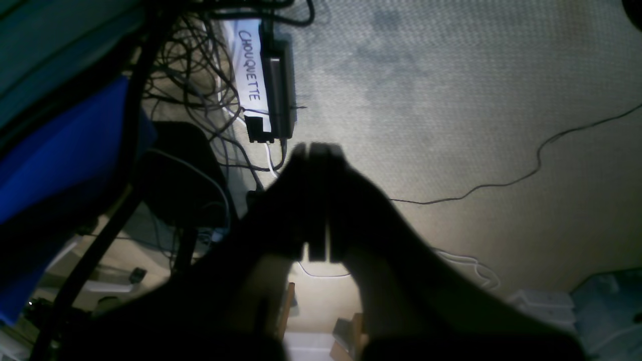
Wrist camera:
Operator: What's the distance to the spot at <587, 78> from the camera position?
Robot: About 0.544 m.
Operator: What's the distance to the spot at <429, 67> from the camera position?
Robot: About 0.545 m.
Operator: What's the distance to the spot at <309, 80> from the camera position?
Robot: About 0.571 m.
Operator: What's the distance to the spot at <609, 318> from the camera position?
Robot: About 0.950 m.
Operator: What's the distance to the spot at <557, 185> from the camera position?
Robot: About 0.733 m.
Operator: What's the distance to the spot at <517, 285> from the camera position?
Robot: About 1.079 m.
